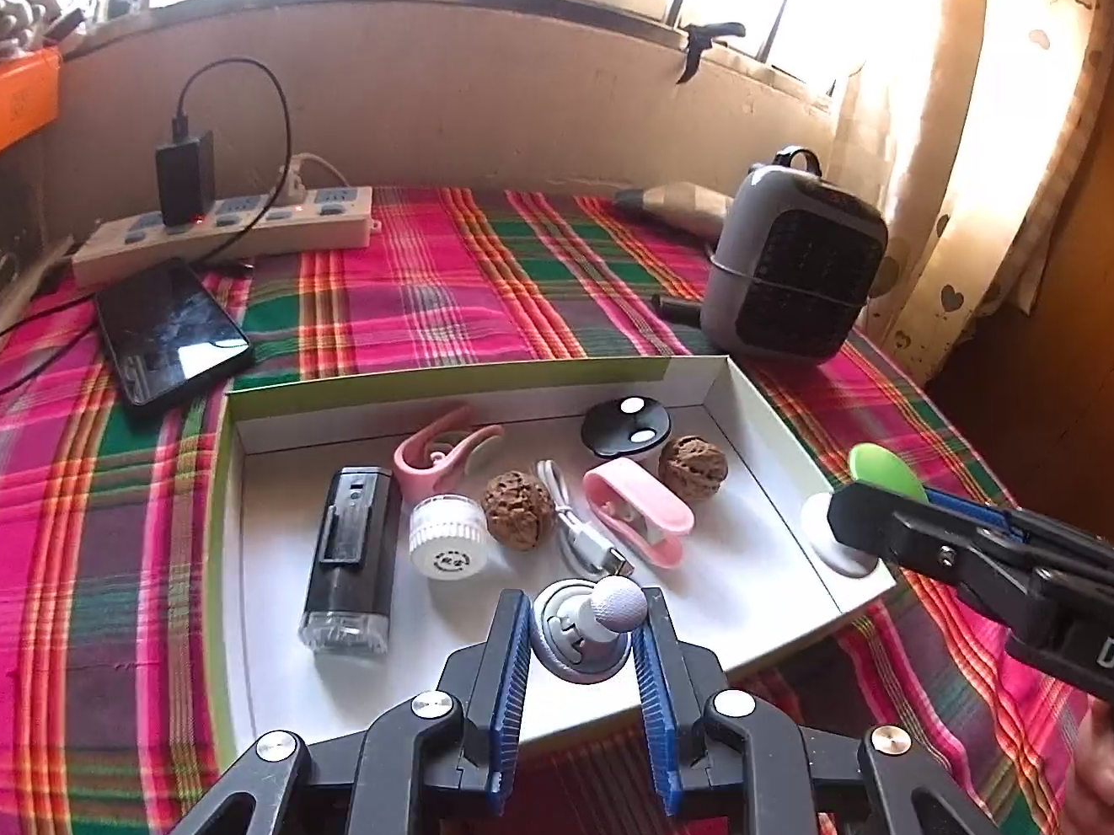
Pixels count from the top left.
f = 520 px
1. Work out which of the pink clip at (629, 499) and the power strip is closer to the camera.
The pink clip is the nearer one.
2. I want to know how far the phone is from the camera. (in cm) Round it.
21 cm from the camera.
